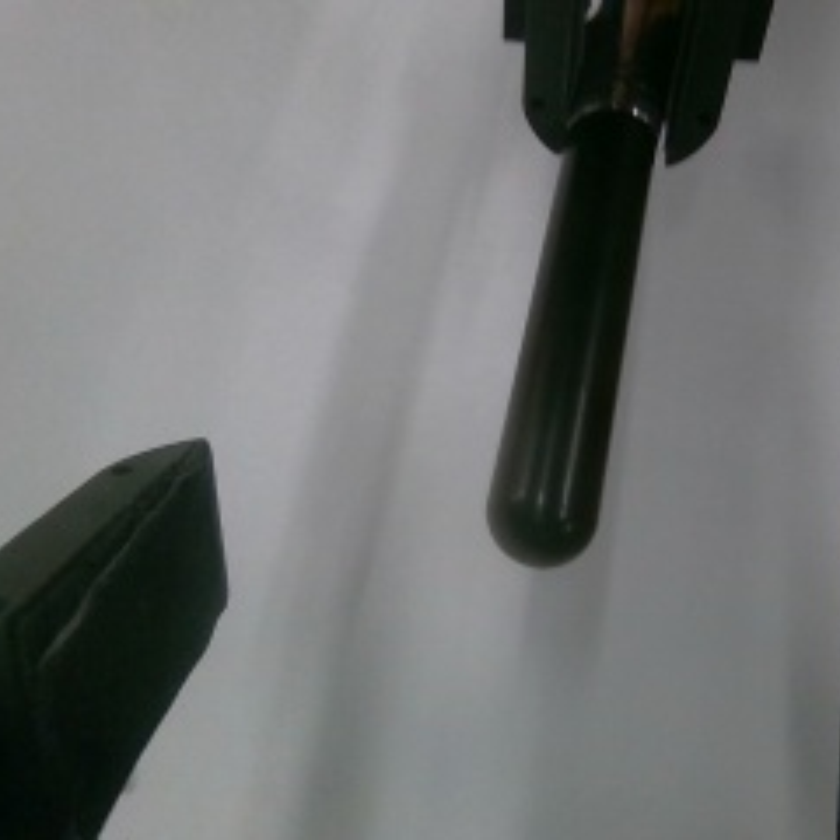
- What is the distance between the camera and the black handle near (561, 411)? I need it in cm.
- 10.9 centimetres.
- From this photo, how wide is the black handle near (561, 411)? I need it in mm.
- 15 millimetres wide.
